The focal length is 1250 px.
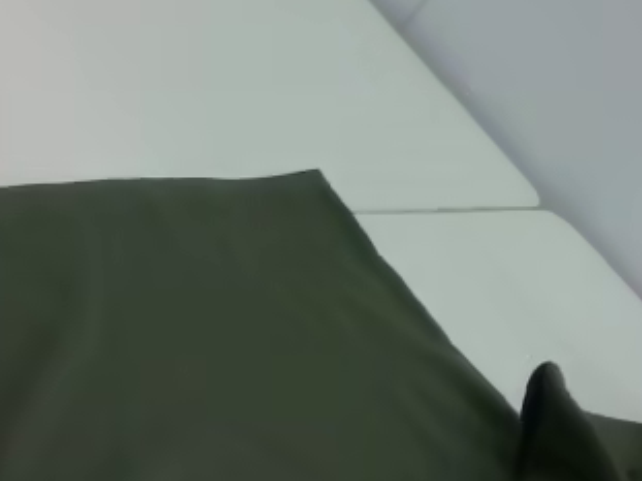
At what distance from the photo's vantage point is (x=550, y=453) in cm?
59.3

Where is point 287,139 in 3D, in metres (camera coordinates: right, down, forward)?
(-0.019, -0.058, 0.721)

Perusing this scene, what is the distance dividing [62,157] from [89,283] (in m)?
0.081

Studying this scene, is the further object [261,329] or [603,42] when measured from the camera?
[603,42]

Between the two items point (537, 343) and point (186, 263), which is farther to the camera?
point (537, 343)

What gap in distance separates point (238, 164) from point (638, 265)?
1.208 ft

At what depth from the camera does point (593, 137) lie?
3.001ft

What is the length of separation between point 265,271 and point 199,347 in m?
0.085

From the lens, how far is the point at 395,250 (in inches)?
27.68

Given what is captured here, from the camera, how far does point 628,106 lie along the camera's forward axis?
2.946 ft

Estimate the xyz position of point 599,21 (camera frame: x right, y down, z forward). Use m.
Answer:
(0.202, -0.159, 0.907)

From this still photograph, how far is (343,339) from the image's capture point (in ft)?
1.936

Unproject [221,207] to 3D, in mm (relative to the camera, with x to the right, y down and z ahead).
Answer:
(-48, -16, 612)

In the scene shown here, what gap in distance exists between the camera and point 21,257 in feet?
1.602

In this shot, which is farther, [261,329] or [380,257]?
[380,257]

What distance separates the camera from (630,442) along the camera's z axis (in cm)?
62.6

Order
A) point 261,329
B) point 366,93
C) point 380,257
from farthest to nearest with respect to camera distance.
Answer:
1. point 366,93
2. point 380,257
3. point 261,329

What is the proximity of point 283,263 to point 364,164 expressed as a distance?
6.70 inches

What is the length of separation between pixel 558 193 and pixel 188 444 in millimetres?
527

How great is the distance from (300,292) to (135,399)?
0.480 ft

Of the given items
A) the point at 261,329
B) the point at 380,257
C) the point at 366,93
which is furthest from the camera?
the point at 366,93

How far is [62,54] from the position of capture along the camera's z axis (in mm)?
626

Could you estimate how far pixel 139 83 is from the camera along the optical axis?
2.149ft
